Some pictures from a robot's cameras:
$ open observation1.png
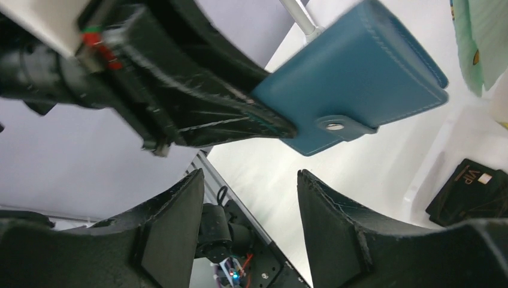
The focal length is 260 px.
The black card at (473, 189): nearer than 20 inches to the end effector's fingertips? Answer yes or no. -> Yes.
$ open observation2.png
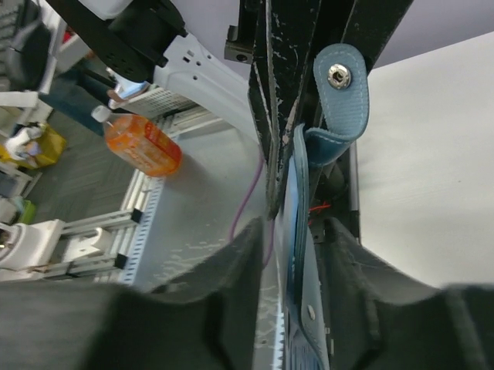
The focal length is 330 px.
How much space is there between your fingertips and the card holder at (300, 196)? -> 1.2 inches.
